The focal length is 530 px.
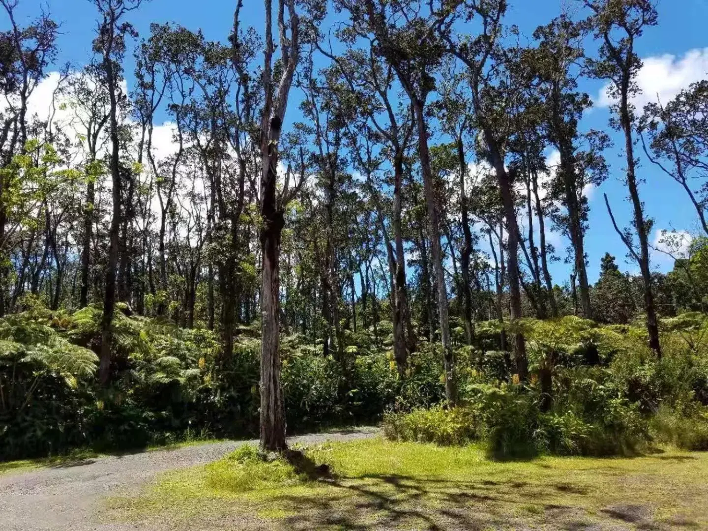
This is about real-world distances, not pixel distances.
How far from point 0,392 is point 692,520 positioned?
1082 centimetres

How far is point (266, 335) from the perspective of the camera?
8.06m

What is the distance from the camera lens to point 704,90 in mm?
22531

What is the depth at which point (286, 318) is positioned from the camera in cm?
2919

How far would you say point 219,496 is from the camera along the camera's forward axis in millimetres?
6266

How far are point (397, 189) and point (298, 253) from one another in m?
11.6

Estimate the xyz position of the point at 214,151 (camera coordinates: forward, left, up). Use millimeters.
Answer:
(21828, 5702, 4676)

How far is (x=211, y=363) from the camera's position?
13.1 meters

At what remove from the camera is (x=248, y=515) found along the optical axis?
547 centimetres

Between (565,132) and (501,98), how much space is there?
495cm

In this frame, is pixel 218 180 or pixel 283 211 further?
pixel 218 180

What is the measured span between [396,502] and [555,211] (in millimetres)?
24588

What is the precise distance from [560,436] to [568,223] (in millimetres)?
20647

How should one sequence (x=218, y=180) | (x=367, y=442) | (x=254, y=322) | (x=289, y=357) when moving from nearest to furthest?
(x=367, y=442) < (x=289, y=357) < (x=218, y=180) < (x=254, y=322)

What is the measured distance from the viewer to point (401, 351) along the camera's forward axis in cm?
1647

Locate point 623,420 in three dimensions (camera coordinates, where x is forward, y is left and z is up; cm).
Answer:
(899, -454, -261)

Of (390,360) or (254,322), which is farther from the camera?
(254,322)

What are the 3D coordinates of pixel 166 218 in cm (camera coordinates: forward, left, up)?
(2925, 1026, 260)

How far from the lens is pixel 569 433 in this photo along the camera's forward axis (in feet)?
28.3

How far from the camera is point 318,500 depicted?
6.04 metres

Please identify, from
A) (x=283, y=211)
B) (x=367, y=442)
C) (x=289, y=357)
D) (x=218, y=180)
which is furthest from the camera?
(x=218, y=180)

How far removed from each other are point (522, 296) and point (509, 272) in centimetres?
3309

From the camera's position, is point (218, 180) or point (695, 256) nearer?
point (218, 180)
